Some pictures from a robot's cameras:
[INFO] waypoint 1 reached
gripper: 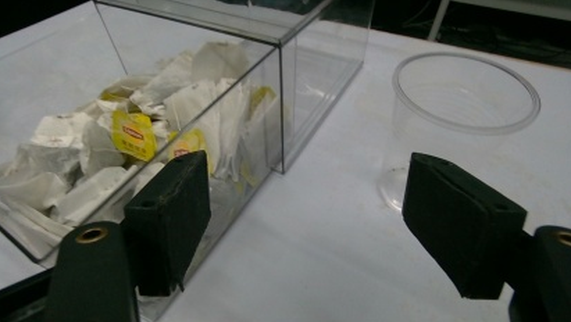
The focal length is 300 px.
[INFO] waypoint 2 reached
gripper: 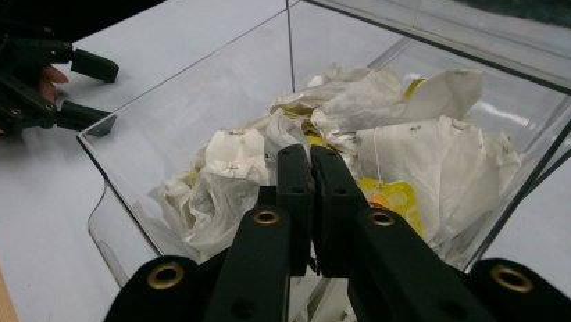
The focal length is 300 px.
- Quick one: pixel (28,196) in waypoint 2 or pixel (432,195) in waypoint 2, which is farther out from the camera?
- Pixel (28,196) in waypoint 2.
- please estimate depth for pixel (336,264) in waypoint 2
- 8.1 cm.
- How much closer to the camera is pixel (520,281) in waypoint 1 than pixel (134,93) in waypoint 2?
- 24.7 cm.
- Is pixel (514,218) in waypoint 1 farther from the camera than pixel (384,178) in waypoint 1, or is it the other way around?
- Pixel (384,178) in waypoint 1.
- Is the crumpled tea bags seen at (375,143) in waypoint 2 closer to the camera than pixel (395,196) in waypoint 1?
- Yep.
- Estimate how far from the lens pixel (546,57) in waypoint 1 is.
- 159.3 cm.
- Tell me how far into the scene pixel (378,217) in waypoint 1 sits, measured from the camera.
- 21.5 cm.
